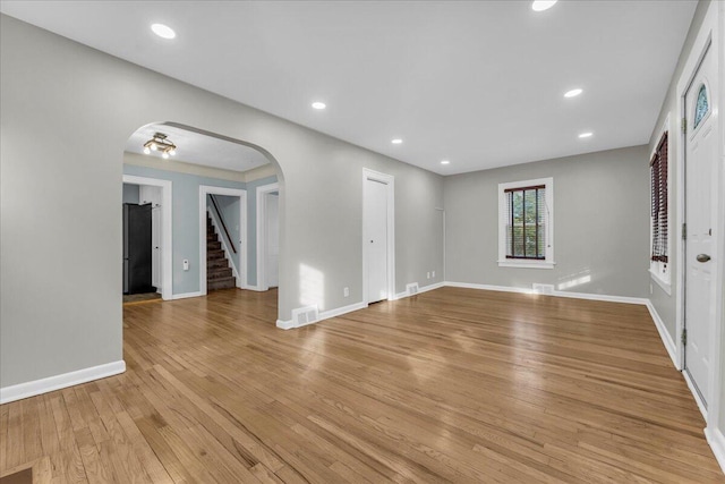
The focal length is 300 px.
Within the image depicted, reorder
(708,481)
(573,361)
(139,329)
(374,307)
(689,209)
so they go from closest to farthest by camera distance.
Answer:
1. (708,481)
2. (689,209)
3. (573,361)
4. (139,329)
5. (374,307)

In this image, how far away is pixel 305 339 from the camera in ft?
11.0

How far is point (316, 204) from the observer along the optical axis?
13.5ft

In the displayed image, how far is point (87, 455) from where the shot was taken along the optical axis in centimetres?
154

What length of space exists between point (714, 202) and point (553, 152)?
428 centimetres

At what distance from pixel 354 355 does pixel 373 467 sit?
144 centimetres

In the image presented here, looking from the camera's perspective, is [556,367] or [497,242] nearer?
[556,367]

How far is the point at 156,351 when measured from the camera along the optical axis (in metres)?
2.98

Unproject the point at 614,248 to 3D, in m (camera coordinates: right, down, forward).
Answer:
(4.32, 0.12, 5.17)

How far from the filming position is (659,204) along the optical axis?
11.5 feet

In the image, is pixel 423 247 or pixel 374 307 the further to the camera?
pixel 423 247

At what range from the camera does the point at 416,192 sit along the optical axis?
622cm

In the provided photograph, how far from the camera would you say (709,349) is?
1648 mm

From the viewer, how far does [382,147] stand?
16.3ft

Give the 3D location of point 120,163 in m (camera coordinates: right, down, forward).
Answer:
(-2.01, -0.65, 2.51)

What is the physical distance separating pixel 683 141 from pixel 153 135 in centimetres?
604

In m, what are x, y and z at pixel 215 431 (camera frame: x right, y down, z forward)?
(-0.84, 1.08, 1.72)

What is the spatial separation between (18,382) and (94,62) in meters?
2.41

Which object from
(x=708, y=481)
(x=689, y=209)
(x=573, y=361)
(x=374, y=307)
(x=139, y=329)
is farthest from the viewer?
(x=374, y=307)

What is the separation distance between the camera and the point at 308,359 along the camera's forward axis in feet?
9.04

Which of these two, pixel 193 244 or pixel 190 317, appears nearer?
pixel 190 317

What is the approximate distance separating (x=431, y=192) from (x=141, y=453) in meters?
6.19

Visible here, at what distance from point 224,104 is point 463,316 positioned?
399 centimetres
